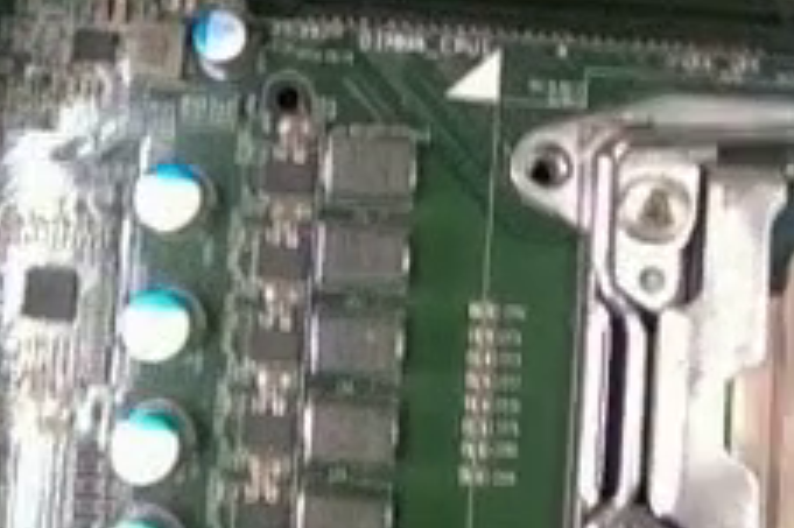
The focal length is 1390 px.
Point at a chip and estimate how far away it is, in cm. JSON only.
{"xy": [365, 162], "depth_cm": 16.5}
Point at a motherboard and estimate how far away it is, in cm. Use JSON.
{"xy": [103, 75], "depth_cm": 17.3}
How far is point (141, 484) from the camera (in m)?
0.159
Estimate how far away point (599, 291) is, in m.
0.166
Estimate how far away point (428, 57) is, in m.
0.174
